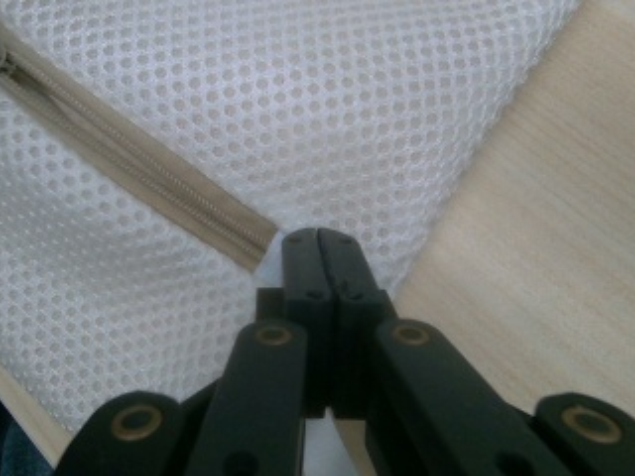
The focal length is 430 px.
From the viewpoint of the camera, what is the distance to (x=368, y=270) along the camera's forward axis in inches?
3.20

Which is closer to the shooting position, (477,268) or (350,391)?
(350,391)

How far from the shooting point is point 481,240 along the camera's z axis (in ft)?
0.383

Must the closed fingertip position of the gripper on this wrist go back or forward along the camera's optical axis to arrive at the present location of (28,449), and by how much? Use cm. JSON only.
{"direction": "forward", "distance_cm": 6.1}

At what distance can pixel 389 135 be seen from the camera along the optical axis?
0.100m

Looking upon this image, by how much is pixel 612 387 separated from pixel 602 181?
51mm

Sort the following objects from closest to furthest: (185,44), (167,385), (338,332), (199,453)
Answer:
(199,453) < (338,332) < (167,385) < (185,44)

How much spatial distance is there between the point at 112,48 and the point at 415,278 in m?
0.104

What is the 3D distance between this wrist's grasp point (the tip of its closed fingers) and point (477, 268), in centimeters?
4.3

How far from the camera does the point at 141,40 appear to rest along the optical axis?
4.48 inches

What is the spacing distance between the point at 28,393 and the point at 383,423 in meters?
0.090

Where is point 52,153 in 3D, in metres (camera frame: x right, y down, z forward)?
(-0.072, -0.023, 0.111)

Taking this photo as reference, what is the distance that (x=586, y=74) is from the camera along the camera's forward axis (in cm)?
12.2

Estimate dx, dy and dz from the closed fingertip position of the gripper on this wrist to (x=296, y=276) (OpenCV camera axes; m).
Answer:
(-0.002, 0.001, -0.034)

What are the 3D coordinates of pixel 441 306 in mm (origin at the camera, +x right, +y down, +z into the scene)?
(32, 18, 115)

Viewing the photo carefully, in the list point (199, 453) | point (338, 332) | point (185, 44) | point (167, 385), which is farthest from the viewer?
point (185, 44)

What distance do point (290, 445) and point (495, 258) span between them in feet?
0.283

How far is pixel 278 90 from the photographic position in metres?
0.102

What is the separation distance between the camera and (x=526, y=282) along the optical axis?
11.5 cm

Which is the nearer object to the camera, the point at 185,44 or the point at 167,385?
the point at 167,385

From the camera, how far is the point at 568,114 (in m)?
0.121

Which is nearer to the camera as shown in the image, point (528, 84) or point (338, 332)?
point (338, 332)

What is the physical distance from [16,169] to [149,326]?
62mm

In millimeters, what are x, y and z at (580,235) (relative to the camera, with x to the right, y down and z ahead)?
(67, -1, 116)

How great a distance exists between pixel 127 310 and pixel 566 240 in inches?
4.33

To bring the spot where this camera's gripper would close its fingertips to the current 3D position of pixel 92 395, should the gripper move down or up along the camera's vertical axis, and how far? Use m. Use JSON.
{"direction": "down", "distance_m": 0.029}

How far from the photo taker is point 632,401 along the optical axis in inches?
4.34
